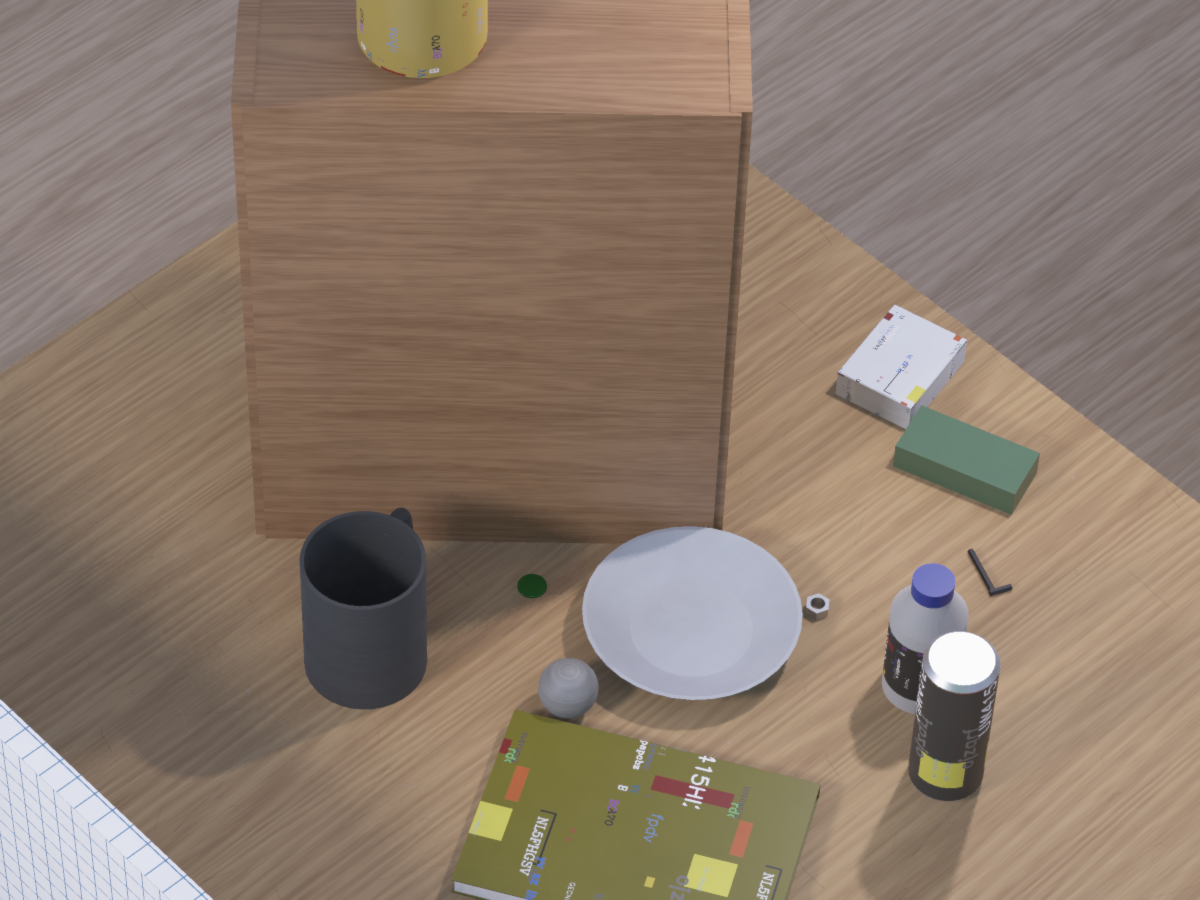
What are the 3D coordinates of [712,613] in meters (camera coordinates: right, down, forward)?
(0.081, 0.118, 3.106)

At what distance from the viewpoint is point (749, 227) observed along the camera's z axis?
3360 mm

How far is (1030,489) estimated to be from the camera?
319.4 cm

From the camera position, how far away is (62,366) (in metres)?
3.250

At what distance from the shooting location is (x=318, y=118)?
281.4cm

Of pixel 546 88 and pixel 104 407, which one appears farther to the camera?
pixel 104 407

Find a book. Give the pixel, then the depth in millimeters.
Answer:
[629,821], 2972 millimeters

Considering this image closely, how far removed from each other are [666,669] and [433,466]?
0.222 m

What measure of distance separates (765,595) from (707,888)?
0.263m

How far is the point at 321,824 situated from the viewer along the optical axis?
2983mm

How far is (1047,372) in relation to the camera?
4515mm

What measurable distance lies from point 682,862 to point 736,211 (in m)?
0.450

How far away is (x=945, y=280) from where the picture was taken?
4.596 metres

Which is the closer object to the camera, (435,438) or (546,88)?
(546,88)

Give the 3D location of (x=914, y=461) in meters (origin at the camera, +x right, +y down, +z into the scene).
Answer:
(0.234, 0.009, 3.190)

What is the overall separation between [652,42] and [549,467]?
37.2 cm

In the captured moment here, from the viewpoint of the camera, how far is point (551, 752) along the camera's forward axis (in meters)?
3.008

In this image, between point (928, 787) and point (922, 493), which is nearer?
point (928, 787)

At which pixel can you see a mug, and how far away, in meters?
(364, 608), 2.961 meters
